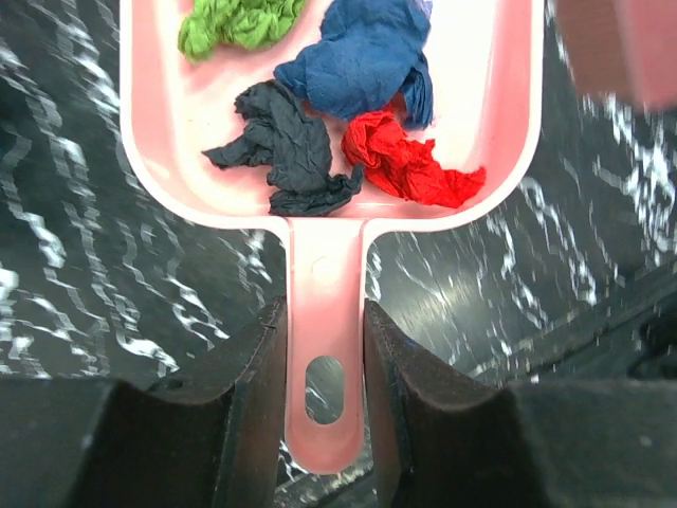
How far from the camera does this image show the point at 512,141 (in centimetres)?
14.2

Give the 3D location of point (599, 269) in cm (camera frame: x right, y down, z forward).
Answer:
(27.5, 1.2, 42.0)

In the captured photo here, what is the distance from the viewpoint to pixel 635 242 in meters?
0.425

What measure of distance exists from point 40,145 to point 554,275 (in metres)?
0.505

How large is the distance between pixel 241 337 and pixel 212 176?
8.0 centimetres

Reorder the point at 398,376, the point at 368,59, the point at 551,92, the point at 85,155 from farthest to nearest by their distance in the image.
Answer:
the point at 551,92 > the point at 85,155 > the point at 368,59 > the point at 398,376

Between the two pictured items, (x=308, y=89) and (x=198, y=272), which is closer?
(x=308, y=89)

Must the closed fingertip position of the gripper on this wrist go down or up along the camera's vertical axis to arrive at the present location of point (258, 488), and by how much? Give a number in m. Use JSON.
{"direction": "down", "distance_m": 0.027}

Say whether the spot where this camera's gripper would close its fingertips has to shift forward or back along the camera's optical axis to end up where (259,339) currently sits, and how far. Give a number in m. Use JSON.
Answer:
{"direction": "back", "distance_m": 0.049}

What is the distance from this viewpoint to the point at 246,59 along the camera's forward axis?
0.161m

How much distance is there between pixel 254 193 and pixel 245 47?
0.055 metres

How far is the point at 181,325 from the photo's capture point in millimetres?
377

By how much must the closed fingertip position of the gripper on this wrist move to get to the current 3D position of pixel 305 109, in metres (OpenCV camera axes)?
(-0.008, -0.075, 0.009)

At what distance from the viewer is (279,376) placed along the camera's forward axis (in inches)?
4.21

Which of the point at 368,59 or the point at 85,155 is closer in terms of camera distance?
the point at 368,59

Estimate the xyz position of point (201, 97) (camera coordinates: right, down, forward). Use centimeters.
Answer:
(-5.0, -6.2, 16.0)

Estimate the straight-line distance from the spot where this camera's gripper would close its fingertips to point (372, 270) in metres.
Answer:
0.251

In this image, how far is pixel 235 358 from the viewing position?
0.089 m

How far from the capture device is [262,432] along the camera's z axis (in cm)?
8.1

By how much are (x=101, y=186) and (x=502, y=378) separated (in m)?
0.423

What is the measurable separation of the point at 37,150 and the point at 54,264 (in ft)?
0.340

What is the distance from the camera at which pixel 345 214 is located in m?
0.160

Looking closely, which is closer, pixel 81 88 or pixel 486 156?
pixel 486 156

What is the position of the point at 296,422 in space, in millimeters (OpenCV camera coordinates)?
(-11, 55, 137)

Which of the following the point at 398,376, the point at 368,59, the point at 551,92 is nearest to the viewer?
the point at 398,376

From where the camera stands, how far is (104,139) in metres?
0.376
